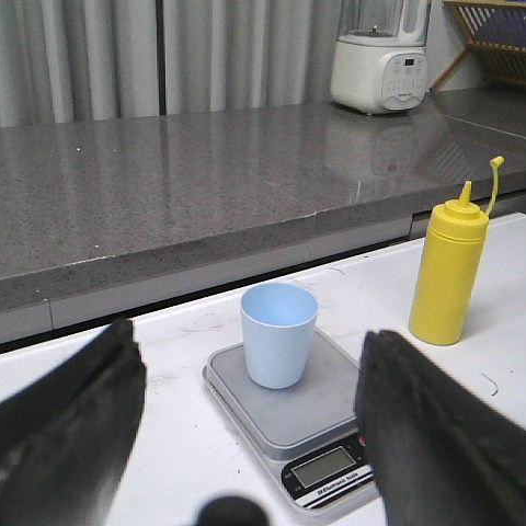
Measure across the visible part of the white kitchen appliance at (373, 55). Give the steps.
Real size ≈ 22.0 cm
Edge pixels: (334, 54), (425, 58)
Size in pixels = √((425 − 334)² + (58 − 54)²) = 91 px
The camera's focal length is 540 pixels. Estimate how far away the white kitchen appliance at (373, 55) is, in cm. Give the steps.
Distance = focal length × real size / size in pixels = 540 × 22.0 / 91 = 130.5 cm
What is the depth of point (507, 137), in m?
1.220
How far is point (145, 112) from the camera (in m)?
1.256
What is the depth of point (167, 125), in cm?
118.9
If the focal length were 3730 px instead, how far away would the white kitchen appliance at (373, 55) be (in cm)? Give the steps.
Distance = focal length × real size / size in pixels = 3730 × 22.0 / 91 = 901.8 cm
